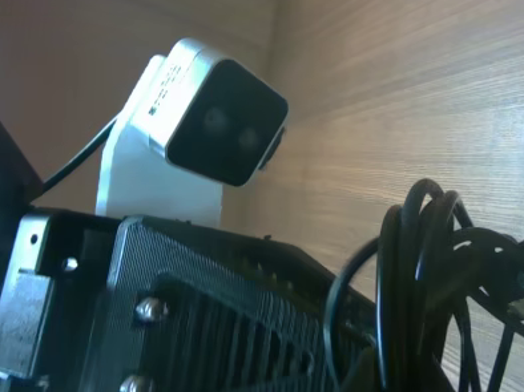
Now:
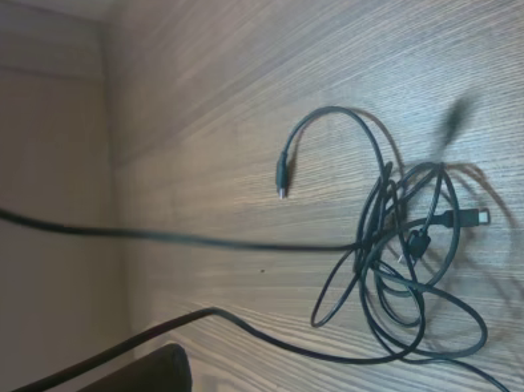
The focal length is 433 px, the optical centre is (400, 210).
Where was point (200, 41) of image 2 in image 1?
[373, 33]
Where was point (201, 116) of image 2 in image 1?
[355, 102]
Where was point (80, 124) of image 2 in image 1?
hidden
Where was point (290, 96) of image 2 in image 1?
[456, 106]
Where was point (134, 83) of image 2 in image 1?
[297, 57]
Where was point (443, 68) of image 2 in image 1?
out of view
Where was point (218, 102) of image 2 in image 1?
[377, 94]
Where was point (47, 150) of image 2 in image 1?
hidden
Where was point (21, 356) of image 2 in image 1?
hidden
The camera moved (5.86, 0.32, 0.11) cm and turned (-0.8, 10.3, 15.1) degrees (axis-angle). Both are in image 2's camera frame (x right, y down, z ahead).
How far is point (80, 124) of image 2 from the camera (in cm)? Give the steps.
In image 1: hidden, so can't triangulate
Depth ≈ 77.2 cm
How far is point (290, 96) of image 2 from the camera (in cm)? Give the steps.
In image 1: (456, 106)
Lens distortion: small
Corrected for the turn = (456, 106) rotated by (0.8, -10.3, -15.1) degrees = (349, 99)
Parallax in x = 349 - 290 = 59 px
Pixels from centre = 349 - 400 = -51 px
Depth = (focal length * move right - pixels from centre * move ahead) / parallax = (433 * 5.86 - (-51) * 0.11) / 59 = (2537.38 - (-5.61)) / 59 = 2542.99 / 59 = 43.1 cm
